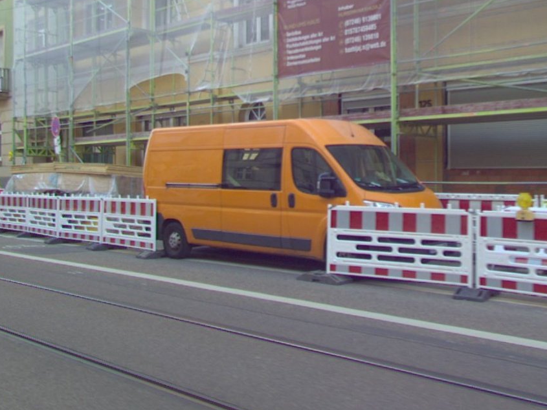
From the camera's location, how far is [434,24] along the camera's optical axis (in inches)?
517

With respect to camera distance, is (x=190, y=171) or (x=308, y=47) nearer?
(x=190, y=171)

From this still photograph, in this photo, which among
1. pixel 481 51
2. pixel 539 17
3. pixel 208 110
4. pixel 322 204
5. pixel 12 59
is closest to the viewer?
pixel 322 204

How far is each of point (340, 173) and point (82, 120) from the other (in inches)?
590

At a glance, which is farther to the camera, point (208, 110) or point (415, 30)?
point (208, 110)

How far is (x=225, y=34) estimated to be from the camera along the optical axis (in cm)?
1727

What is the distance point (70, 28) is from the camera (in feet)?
65.1

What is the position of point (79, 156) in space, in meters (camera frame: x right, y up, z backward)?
(-6.93, 1.74, -23.50)

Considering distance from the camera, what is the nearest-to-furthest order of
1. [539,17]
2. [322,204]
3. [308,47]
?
[322,204] < [539,17] < [308,47]

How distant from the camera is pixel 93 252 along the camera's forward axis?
13668 millimetres

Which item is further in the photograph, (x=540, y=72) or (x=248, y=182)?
(x=248, y=182)

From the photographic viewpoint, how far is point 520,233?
24.8ft

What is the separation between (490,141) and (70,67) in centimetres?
1607

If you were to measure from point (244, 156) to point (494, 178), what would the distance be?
4980 millimetres

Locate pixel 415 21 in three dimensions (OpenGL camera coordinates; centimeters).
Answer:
(273, 342, -1206)

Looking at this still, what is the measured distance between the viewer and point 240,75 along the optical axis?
17.4 metres

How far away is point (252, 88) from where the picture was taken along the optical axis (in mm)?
17104

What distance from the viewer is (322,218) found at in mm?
9570

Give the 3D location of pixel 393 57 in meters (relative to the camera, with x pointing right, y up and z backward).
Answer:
(2.23, 2.66, -11.70)

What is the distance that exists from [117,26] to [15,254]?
1025 cm

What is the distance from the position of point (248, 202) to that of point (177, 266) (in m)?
1.78

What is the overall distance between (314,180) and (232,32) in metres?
8.76

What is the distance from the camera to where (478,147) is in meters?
12.7
